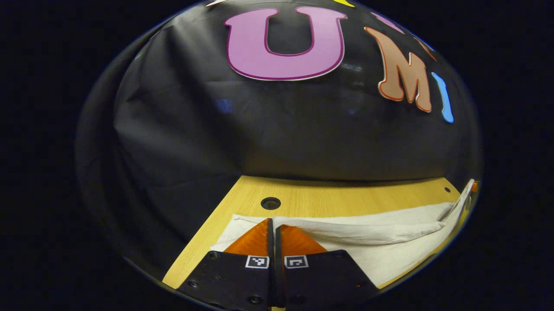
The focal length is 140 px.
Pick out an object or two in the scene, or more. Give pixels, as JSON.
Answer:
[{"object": "off-white cotton trousers", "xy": [381, 242]}, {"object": "yellow wooden table", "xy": [329, 201]}]

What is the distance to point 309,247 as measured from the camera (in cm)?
7.9

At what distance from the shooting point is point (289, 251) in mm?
76

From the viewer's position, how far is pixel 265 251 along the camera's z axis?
0.075 meters
